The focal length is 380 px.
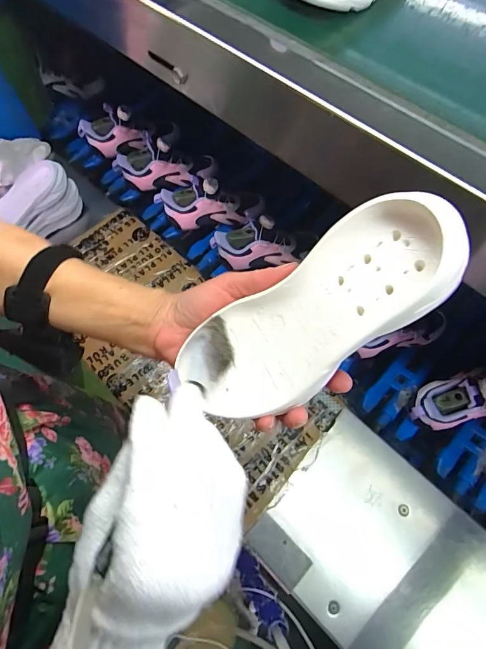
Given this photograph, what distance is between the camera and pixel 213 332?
0.273 m

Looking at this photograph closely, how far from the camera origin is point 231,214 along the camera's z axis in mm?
737

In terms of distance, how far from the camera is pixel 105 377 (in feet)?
1.972

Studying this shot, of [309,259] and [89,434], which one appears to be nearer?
[309,259]

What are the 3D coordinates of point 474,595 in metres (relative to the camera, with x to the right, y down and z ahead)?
(0.634, 0.744, 1.039)

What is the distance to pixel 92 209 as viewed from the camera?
748mm

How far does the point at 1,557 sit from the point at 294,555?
405 mm

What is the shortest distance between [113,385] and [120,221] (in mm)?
327

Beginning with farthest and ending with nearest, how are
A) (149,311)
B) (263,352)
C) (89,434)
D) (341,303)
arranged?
(89,434) → (149,311) → (263,352) → (341,303)

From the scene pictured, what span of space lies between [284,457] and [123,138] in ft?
2.349

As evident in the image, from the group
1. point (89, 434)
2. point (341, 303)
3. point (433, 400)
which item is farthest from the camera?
point (433, 400)

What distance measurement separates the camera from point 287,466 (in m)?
0.544

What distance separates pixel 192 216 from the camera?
71.9cm

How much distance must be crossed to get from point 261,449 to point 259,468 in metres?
0.026

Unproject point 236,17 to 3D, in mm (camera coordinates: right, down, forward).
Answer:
(-6, -287, 355)

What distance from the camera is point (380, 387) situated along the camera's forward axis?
0.628 meters

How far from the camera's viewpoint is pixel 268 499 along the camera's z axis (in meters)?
0.526

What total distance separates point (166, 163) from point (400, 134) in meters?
0.570

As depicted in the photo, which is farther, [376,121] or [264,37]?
[264,37]

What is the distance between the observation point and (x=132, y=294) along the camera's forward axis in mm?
314

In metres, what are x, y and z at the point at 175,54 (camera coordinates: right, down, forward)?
(-0.070, -0.281, 0.395)

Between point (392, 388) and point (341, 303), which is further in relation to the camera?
point (392, 388)

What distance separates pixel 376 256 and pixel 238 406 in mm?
136
